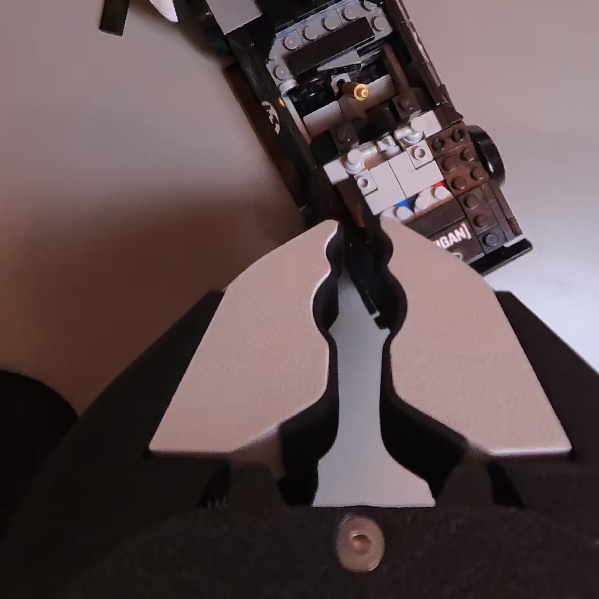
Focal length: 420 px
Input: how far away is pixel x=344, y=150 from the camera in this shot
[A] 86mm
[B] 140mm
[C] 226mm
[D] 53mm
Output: B
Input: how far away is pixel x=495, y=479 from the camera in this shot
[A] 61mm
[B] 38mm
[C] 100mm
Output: A
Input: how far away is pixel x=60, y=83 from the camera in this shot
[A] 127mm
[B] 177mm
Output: B
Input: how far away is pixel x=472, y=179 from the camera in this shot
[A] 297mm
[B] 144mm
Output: B
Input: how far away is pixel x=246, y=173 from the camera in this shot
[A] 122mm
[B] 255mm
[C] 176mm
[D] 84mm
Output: C
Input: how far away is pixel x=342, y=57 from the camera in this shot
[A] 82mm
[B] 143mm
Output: B
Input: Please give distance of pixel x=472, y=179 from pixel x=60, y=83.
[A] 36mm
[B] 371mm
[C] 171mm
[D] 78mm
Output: C
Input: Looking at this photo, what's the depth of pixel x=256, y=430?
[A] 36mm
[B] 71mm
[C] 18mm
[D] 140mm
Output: B
